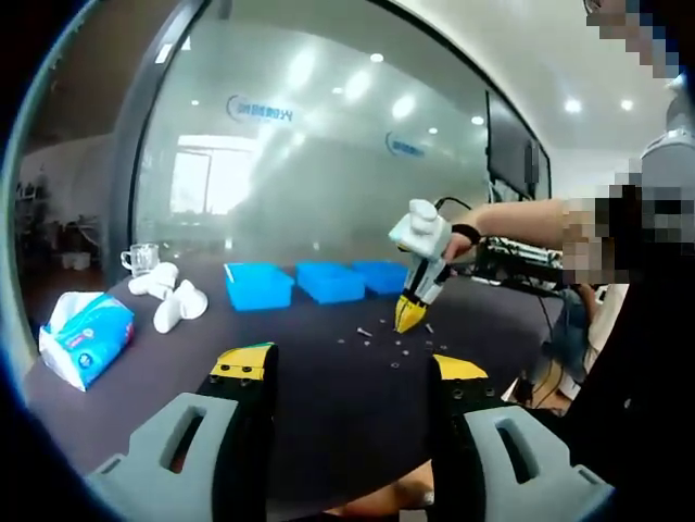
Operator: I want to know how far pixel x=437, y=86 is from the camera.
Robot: Approx. 0.998 m
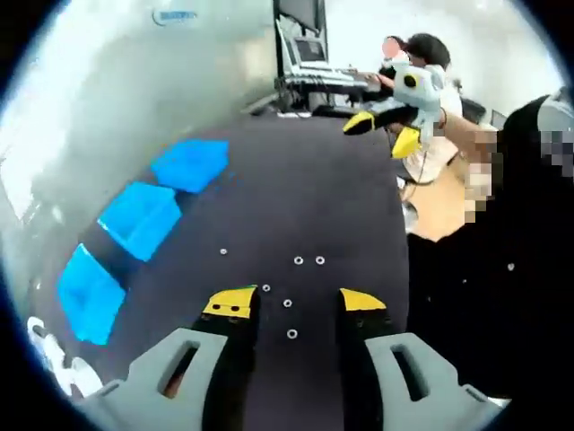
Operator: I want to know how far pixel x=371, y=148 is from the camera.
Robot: Approx. 0.422 m
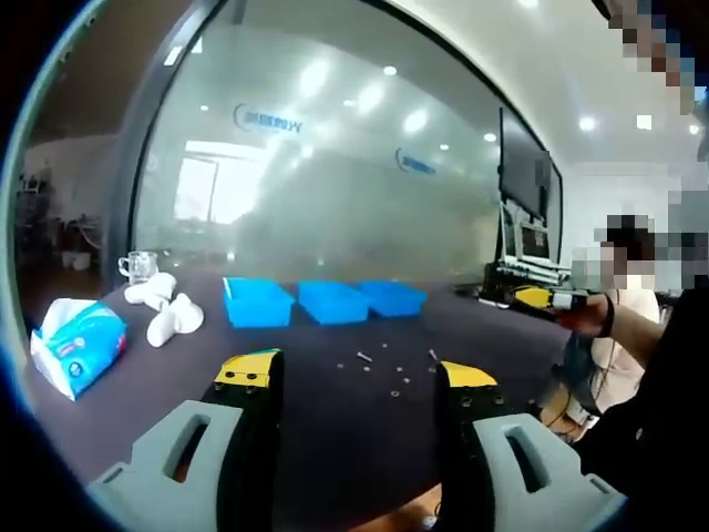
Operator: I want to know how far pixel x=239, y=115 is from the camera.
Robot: Approx. 0.577 m
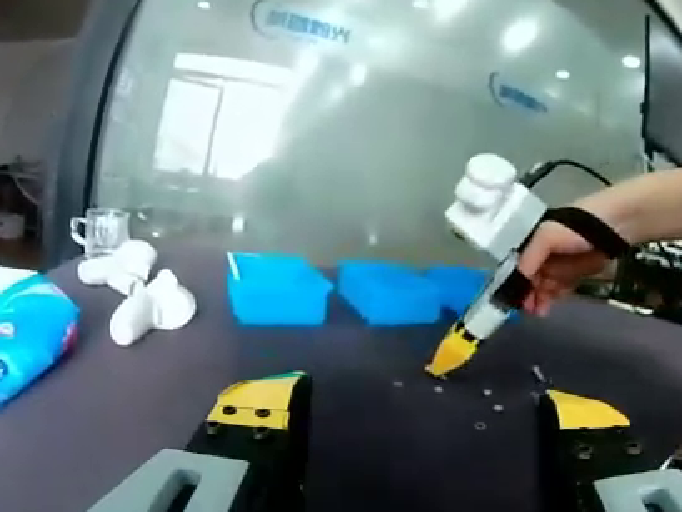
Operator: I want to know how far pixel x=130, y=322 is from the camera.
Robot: Approx. 0.292 m
